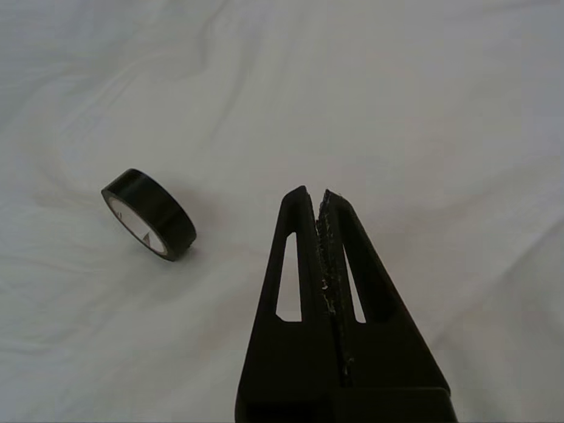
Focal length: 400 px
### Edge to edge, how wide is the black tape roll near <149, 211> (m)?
~0.055 m

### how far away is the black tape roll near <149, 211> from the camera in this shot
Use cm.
~20.9 cm

